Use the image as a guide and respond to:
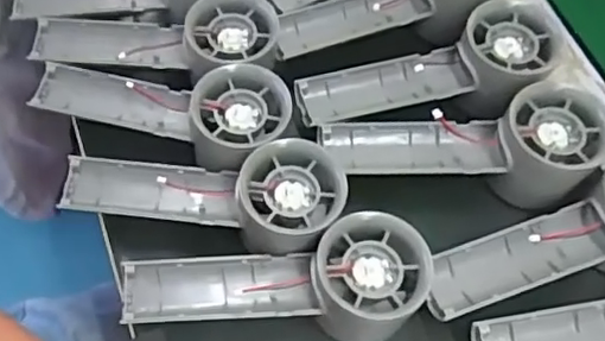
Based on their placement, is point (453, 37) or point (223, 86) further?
point (453, 37)

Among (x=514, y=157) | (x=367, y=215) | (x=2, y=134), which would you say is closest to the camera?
(x=367, y=215)

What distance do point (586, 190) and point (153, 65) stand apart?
26.5 cm

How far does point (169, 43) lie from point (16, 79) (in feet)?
1.556

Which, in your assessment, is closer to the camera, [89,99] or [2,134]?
[89,99]

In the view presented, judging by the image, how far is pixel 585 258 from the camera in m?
0.399

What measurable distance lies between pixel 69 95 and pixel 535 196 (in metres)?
0.285

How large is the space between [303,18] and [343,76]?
0.174ft

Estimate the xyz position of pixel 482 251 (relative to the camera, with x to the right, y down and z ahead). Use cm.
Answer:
(9.8, 4.5, 39.8)

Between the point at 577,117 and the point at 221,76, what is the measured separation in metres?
0.203

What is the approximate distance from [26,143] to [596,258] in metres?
0.754

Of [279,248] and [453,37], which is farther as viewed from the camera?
[453,37]

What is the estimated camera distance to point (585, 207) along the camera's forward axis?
0.406 m

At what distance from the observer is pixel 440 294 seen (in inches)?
15.10

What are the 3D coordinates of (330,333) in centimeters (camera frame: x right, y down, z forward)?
(1.4, 8.9, 38.0)

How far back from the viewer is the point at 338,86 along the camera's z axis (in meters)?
0.440

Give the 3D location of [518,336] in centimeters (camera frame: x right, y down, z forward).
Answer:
(11.0, 8.6, 37.6)

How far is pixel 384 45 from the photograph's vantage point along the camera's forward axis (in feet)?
1.473

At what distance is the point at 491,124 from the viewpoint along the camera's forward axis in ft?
1.400

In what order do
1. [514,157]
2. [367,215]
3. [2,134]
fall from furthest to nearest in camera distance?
[2,134] > [514,157] > [367,215]

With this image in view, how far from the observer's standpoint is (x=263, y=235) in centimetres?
37.9

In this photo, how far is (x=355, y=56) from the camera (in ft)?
1.457

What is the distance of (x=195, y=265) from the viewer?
37.0 cm
